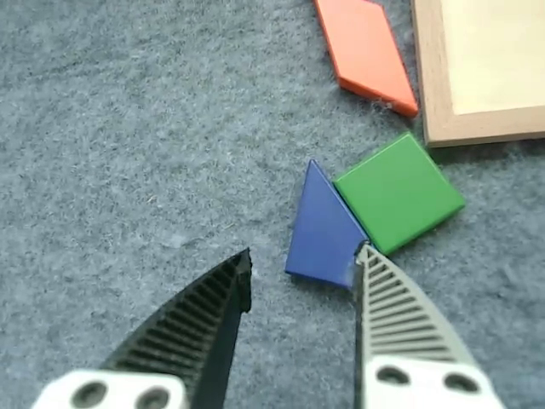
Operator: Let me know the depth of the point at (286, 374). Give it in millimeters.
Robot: 152 mm.
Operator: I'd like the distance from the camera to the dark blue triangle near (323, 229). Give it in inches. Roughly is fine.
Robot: 6 in.
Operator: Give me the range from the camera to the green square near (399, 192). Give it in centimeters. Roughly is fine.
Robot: 14 cm.
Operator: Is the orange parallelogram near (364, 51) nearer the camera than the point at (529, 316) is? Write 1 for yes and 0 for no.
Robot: 0
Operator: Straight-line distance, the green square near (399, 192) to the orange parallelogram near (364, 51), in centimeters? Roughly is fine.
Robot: 6 cm.
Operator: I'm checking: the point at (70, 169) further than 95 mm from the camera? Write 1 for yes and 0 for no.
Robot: 1
